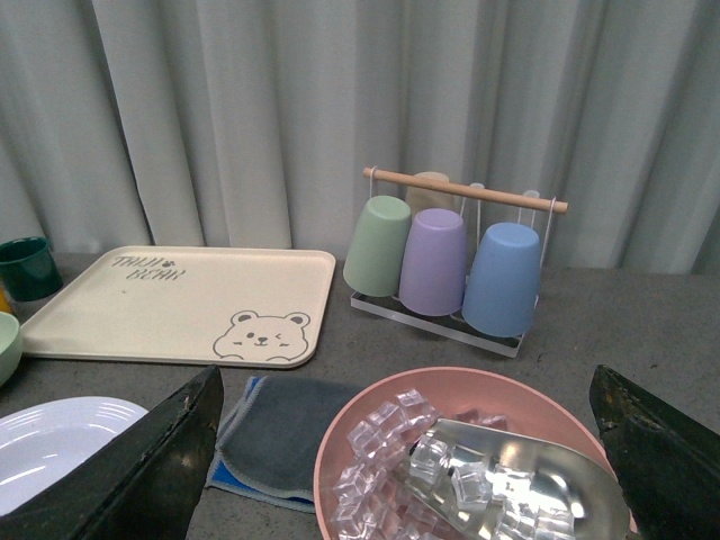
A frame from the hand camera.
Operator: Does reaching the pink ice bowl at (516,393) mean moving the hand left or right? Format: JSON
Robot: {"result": "right"}
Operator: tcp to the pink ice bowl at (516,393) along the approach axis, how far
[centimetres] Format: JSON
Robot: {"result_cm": 18.5}
